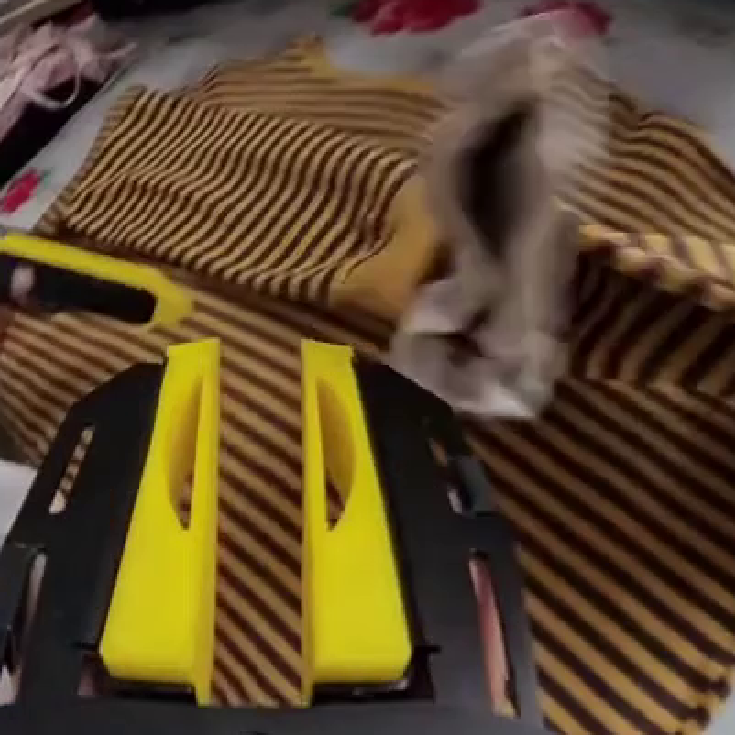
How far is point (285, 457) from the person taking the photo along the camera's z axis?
0.808ft

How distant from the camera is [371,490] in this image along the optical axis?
0.273 ft

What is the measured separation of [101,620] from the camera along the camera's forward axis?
57 mm

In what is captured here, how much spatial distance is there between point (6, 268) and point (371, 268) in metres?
0.18

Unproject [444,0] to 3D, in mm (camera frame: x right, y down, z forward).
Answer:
(85, -308, 384)

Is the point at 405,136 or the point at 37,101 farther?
the point at 37,101

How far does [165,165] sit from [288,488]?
28.3cm

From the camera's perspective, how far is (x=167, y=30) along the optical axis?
0.51 meters

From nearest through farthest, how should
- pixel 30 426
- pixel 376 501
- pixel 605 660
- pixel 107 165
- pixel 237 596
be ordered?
pixel 376 501
pixel 605 660
pixel 237 596
pixel 30 426
pixel 107 165

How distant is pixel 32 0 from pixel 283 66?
2.279 ft

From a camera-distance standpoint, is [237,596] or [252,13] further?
[252,13]

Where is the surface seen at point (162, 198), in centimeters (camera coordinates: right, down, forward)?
(-15.0, -12.9, 35.5)

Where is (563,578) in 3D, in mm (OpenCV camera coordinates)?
(81, 81, 194)

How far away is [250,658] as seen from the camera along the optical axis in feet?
0.68

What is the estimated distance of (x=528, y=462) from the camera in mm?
217

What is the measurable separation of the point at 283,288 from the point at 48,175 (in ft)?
1.19

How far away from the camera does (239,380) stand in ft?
0.89

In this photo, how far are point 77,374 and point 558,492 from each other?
290 mm

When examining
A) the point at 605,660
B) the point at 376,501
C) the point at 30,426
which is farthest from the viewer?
the point at 30,426

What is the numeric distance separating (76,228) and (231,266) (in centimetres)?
17.8

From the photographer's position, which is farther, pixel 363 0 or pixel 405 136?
pixel 363 0

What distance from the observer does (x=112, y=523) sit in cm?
6.9

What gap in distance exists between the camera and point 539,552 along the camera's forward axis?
20.1cm
